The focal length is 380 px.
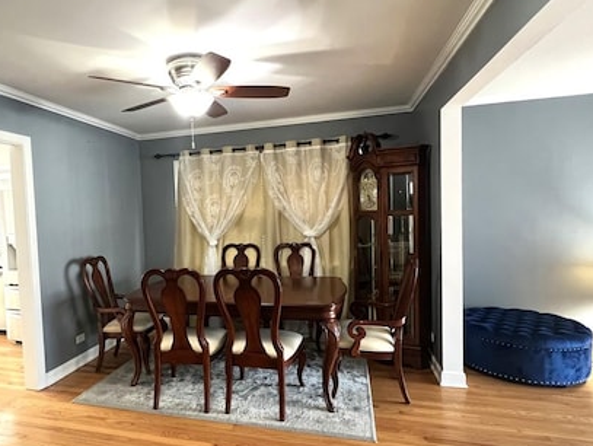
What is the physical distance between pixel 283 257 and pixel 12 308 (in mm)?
3185

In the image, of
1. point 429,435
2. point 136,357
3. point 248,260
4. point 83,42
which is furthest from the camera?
point 248,260

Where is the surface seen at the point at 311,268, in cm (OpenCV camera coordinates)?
(11, 50, 417)

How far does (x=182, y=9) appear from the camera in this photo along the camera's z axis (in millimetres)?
1853

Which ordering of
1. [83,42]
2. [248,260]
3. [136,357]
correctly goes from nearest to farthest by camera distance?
1. [83,42]
2. [136,357]
3. [248,260]

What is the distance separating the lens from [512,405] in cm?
294

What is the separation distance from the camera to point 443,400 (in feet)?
9.75

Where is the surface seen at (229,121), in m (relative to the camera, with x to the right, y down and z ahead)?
(-0.77, -1.10, 4.16)

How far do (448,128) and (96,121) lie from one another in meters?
3.20

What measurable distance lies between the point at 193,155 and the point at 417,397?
10.7ft

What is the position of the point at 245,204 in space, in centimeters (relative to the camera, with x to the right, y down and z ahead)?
(-62, -20, 432)

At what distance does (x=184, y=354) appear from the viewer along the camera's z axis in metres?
2.68

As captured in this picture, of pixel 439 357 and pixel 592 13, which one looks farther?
pixel 439 357

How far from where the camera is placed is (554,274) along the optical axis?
4.09m

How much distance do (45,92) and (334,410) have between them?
10.6 ft

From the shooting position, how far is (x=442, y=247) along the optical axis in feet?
10.4

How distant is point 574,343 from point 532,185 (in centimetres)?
153

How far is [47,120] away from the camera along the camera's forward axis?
3062 mm

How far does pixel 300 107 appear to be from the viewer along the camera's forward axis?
3854mm

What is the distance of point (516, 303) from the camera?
13.6 feet

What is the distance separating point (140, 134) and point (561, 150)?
4337mm

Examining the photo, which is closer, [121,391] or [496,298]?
[121,391]

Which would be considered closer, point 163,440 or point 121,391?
point 163,440
